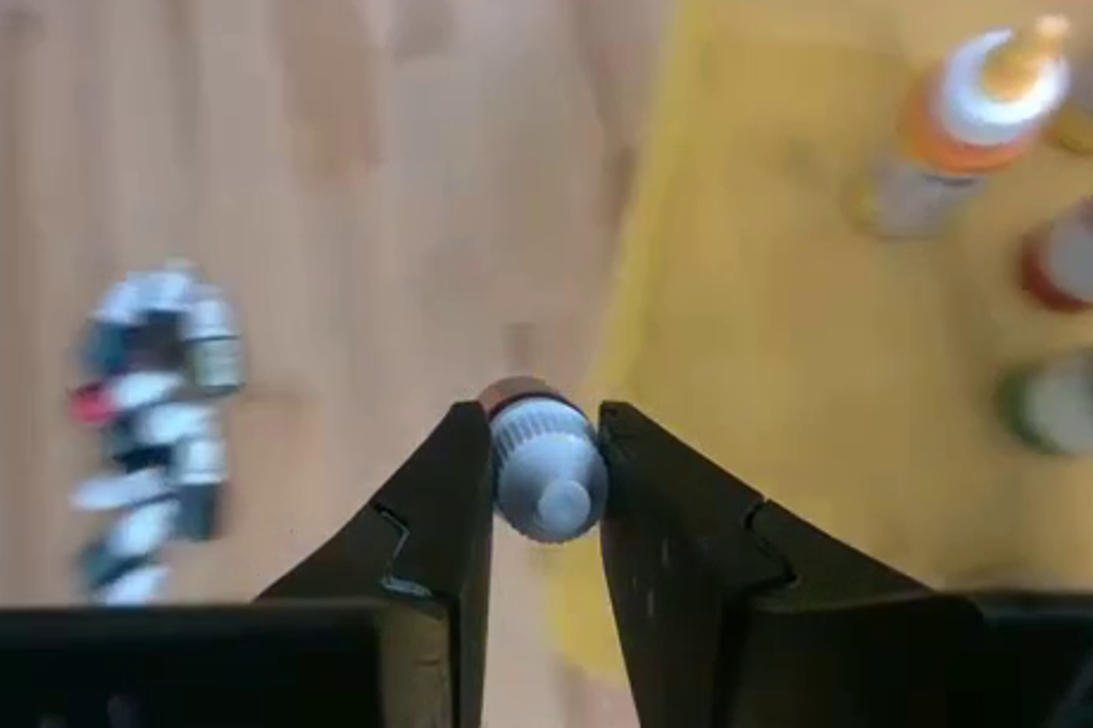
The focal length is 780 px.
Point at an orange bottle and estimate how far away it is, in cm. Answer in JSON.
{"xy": [982, 103], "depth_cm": 20.2}
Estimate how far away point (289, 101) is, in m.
0.36
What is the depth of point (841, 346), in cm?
28.8
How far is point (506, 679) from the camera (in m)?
0.29
